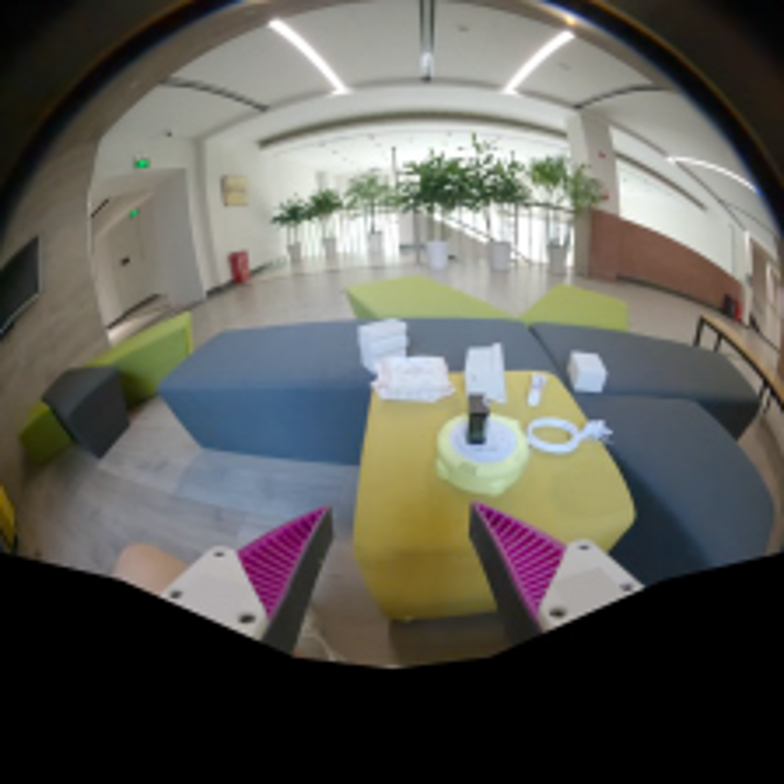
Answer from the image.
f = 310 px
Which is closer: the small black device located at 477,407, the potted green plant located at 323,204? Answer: The small black device is the nearer one.
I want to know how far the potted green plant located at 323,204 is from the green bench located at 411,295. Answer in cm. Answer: About 533.2 cm, straight-line.
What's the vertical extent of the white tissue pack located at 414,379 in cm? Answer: It stands 4.3 cm high.
